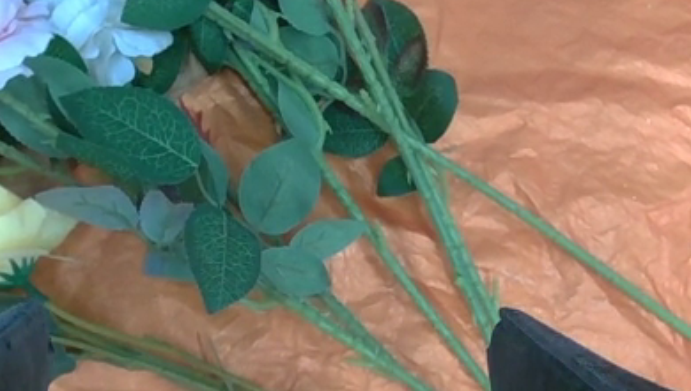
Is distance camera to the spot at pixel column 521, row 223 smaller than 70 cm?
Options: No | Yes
Yes
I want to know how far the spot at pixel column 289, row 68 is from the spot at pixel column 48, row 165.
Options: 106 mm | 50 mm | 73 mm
106 mm
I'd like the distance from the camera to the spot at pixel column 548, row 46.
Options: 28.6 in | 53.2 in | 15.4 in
15.4 in
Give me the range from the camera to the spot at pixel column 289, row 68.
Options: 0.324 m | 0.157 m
0.324 m
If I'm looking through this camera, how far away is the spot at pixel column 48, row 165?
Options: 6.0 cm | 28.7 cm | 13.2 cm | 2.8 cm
28.7 cm
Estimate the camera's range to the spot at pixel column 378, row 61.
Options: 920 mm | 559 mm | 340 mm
340 mm
